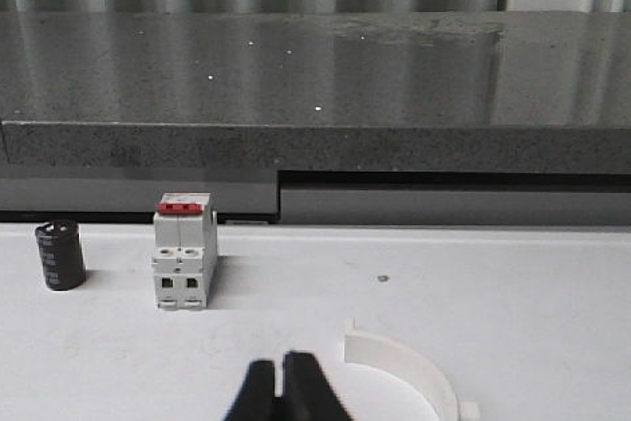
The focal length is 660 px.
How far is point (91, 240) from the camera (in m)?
0.570
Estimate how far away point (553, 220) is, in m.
0.588
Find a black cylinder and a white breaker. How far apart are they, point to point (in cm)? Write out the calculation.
Black cylinder: pixel (58, 236), depth ≈ 47.7 cm
White breaker: pixel (185, 219), depth ≈ 46.1 cm
Offset in the image plane ≈ 9.5 cm
Depth offset = 47.7 - 46.1 = 1.6 cm
Straight-line distance = sqrt(offset in the image plane^2 + depth offset^2) = sqrt(9.5^2 + 1.6^2) = 9.6 cm
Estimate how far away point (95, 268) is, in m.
0.526
